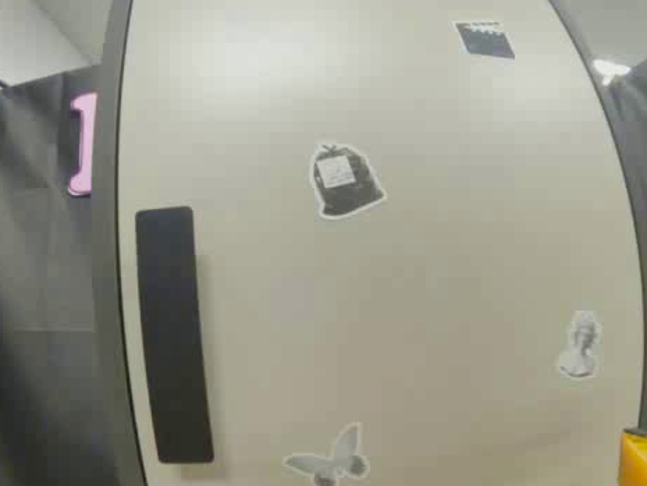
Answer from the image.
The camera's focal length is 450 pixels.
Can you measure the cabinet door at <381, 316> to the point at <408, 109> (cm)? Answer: 15.5 centimeters
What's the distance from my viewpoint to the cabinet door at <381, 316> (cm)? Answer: 25.1 centimeters
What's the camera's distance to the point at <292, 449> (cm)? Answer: 22.9 centimeters
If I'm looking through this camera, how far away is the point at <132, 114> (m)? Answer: 0.260 meters
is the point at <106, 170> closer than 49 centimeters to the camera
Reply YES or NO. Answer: YES
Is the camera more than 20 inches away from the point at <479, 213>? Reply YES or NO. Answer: NO
